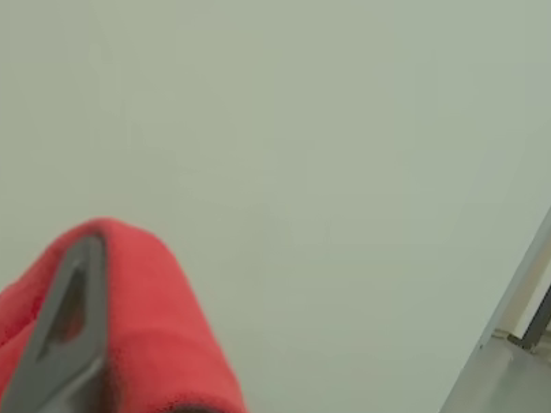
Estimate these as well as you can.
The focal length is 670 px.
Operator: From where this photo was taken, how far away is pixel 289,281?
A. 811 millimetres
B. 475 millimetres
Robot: A. 811 millimetres
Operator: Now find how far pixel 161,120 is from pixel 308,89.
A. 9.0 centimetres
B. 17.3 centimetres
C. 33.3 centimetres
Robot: B. 17.3 centimetres
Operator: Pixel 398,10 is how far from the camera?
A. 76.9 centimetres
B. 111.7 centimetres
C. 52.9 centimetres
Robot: A. 76.9 centimetres
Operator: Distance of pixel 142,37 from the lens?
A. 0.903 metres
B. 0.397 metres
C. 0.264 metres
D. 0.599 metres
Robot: D. 0.599 metres
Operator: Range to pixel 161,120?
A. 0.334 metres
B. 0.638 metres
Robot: B. 0.638 metres
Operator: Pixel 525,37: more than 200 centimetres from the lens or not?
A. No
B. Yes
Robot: A. No
